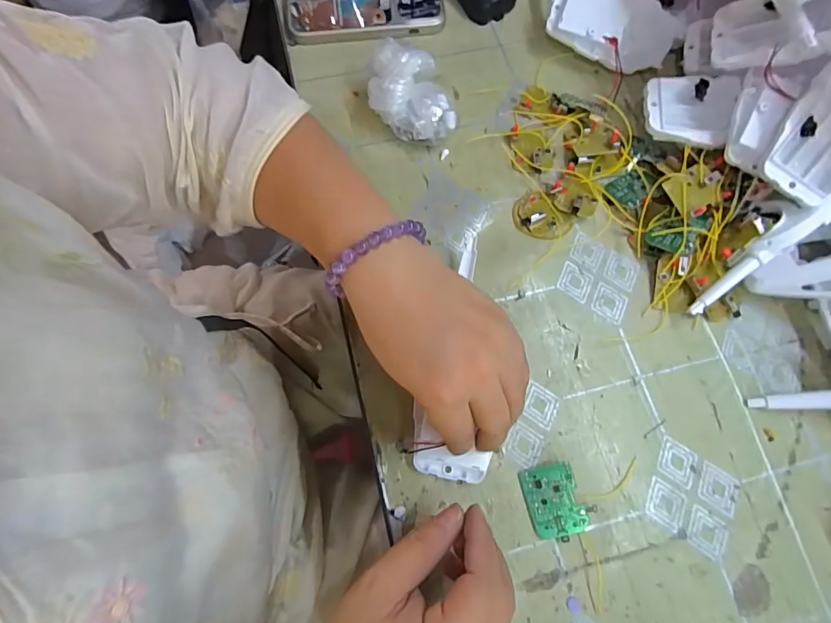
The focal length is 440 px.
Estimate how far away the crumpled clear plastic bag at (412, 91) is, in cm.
36.6
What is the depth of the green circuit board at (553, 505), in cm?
28.5
